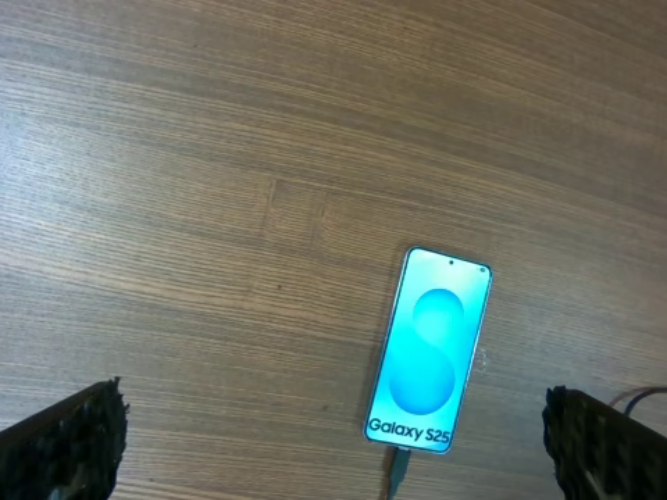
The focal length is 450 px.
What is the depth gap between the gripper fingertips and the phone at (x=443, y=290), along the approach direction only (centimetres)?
21.8
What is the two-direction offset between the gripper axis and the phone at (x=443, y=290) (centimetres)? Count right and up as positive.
[7.5, -10.2]
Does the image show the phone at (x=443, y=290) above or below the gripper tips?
above
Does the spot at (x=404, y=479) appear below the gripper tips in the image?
yes
